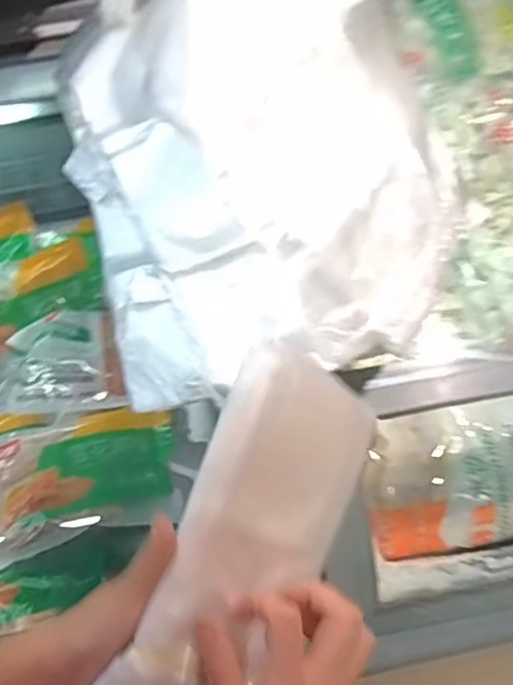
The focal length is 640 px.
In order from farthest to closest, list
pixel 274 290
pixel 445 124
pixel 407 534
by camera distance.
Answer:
pixel 445 124
pixel 407 534
pixel 274 290

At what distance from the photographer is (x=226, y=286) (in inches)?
21.86

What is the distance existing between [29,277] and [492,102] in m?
0.82

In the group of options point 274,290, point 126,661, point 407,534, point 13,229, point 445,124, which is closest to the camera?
point 126,661

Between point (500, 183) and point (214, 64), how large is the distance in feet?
2.46

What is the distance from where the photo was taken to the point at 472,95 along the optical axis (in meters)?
1.18

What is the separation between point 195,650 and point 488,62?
1.33 m

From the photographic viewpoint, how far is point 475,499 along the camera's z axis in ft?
2.88

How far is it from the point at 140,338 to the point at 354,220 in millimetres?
220

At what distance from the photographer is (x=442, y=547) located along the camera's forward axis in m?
0.88

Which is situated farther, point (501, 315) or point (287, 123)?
point (501, 315)

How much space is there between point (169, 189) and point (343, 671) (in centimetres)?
40.0

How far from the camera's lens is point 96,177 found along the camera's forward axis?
61.8 centimetres

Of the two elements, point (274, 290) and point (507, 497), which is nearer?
point (274, 290)

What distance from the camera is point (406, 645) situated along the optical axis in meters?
0.69

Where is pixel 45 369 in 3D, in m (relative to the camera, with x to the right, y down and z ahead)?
(-0.309, 0.039, 0.923)

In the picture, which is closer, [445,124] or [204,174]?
[204,174]

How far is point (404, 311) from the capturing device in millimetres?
604

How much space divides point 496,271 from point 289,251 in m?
0.66

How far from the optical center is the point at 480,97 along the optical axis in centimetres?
117.1

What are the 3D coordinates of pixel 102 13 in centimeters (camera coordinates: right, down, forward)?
(-14.8, -30.9, 63.9)

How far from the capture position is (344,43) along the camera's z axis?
622mm

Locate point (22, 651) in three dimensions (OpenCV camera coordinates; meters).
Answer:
(-0.132, 0.173, 0.337)
